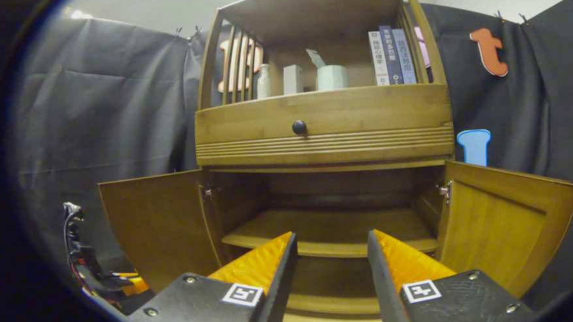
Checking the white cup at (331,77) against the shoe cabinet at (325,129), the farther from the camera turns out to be the white cup.
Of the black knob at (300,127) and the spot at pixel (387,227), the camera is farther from the spot at pixel (387,227).
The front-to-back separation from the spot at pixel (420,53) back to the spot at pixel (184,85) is 52.4cm.
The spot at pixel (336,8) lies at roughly 47.6cm from the camera.
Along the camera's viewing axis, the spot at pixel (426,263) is 8.2cm out.
